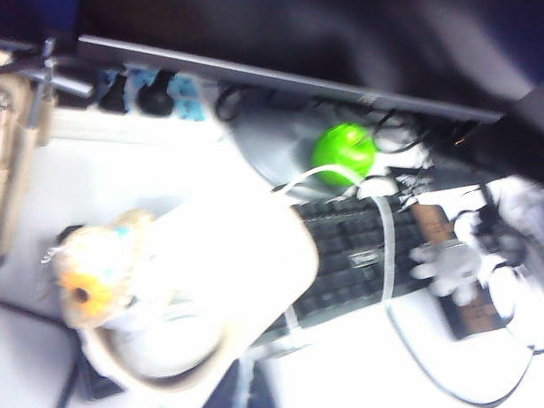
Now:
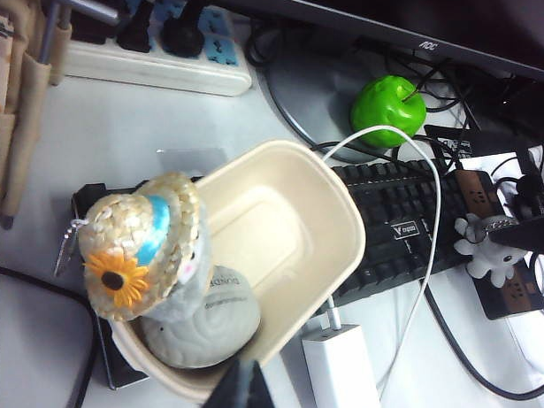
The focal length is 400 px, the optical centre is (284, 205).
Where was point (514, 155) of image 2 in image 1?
[471, 189]
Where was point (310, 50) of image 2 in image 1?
[273, 105]
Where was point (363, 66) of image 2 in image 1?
[324, 117]
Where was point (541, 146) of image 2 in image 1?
[499, 180]
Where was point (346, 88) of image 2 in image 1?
[307, 137]
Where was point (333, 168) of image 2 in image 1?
[292, 206]
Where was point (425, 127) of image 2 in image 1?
[384, 167]
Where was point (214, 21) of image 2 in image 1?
[184, 86]
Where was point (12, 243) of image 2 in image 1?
[3, 279]
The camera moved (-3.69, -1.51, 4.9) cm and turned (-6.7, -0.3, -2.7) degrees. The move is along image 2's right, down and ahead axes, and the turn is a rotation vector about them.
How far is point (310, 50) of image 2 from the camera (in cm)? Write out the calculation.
Match in image 1: (273, 105)
Lens distortion: small
Without the rotation = (273, 105) rotated by (6.7, 0.3, 2.7) degrees = (281, 53)
Disparity in x = 281 − 310 = -29 px
Pixels from centre = 281 − 284 = -3 px
Depth = (focal length × move right − pixels from centre × move ahead) / disparity = (400 × (-3.69) − (-3) × 4.9) / (-29) = (-1476 − (-14.7)) / (-29) = -1461.3 / (-29) = 50.4 cm
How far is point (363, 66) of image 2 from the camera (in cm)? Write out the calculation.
Match in image 1: (324, 117)
Lens distortion: small
Without the rotation = (324, 117) rotated by (6.7, 0.3, 2.7) degrees = (333, 69)
Disparity in x = 333 − 363 = -30 px
Pixels from centre = 333 − 284 = 49 px
Depth = (focal length × move right − pixels from centre × move ahead) / disparity = (400 × (-3.69) − 49 × 4.9) / (-30) = (-1476 − 240.1) / (-30) = -1716.1 / (-30) = 57.2 cm
